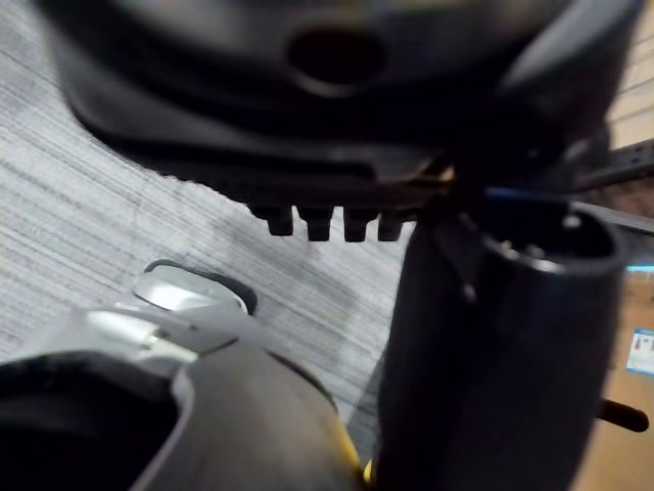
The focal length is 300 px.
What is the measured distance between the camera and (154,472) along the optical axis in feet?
0.164

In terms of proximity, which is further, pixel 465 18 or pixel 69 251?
pixel 69 251

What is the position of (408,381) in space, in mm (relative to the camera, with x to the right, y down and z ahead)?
(13, 23, 60)

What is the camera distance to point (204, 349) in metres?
0.072

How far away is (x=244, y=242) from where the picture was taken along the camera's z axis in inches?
23.07

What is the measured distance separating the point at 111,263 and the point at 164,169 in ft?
1.862

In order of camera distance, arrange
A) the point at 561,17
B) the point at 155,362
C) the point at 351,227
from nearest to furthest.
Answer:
the point at 561,17
the point at 155,362
the point at 351,227

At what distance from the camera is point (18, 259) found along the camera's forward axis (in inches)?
18.28

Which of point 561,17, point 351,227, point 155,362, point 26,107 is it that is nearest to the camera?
point 561,17

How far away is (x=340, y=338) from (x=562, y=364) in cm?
64.6

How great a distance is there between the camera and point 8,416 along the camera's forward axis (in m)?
0.046

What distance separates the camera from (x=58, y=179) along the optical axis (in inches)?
18.87

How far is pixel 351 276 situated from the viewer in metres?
0.677

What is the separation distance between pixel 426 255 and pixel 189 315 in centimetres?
19.5

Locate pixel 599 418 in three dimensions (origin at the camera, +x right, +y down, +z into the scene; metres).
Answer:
(0.358, 0.216, 0.420)

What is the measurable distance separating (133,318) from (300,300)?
55.2 cm

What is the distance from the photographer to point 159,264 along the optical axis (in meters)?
0.535

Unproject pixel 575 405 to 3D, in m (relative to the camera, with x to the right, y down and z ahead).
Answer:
(0.036, 0.022, 0.047)

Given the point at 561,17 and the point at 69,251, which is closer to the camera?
the point at 561,17

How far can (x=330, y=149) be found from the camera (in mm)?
53

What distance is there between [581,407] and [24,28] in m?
0.772

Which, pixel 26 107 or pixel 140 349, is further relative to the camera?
pixel 26 107

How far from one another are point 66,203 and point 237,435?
0.615 metres
